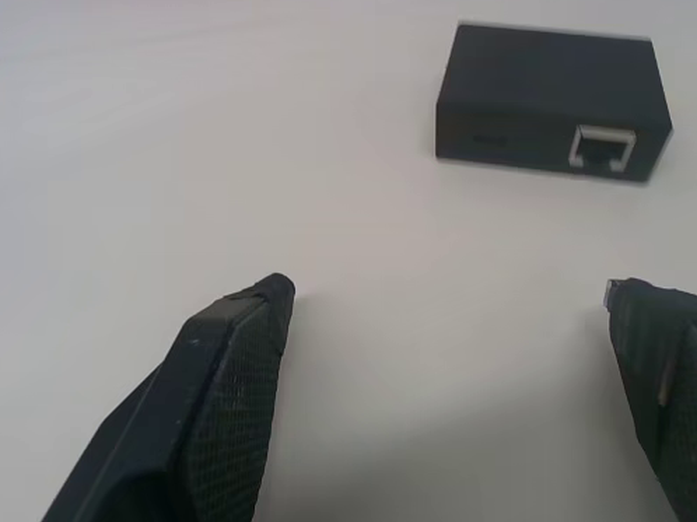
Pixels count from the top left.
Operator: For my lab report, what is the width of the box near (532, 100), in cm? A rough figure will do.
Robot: 5 cm
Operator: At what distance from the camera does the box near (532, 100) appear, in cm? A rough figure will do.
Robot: 13 cm
